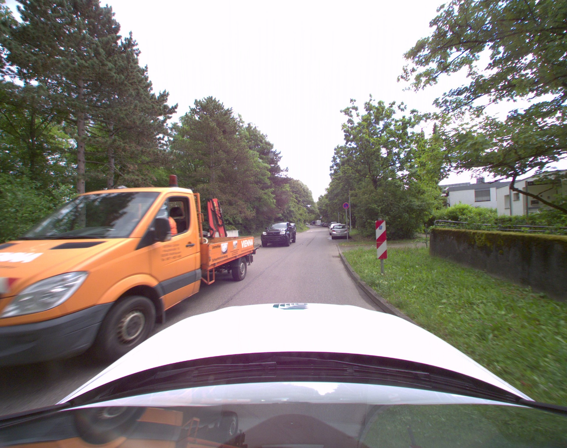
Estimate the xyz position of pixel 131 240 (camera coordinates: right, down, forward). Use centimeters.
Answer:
(-205, 24, 279)

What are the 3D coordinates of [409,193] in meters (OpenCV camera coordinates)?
(8.41, -1.97, 14.66)

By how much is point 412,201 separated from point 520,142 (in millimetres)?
10113

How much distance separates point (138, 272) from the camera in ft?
8.87

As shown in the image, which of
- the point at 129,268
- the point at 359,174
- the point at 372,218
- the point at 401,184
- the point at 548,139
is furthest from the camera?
the point at 359,174

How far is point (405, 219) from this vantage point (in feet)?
46.3

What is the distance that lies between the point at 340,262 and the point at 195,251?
5.90 metres

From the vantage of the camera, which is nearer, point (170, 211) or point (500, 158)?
point (170, 211)

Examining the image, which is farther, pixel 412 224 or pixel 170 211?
pixel 412 224

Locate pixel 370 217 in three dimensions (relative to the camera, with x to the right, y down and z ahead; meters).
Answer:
(5.81, -0.34, 14.96)

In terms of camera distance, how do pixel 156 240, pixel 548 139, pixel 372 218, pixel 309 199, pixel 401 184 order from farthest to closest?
pixel 309 199, pixel 372 218, pixel 401 184, pixel 548 139, pixel 156 240

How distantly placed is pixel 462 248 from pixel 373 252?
364 cm

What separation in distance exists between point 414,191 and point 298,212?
3604 cm

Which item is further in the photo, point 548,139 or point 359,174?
point 359,174

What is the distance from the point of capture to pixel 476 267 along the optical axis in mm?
5299

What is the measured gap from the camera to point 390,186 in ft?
52.8

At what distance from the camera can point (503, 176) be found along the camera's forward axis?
18.8ft

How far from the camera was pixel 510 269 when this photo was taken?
4358 mm

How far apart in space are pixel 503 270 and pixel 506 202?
22610 millimetres

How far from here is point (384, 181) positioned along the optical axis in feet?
50.2

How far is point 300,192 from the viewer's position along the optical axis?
73.6 meters

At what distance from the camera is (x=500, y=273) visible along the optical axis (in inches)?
181

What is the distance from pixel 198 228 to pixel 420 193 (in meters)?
14.6
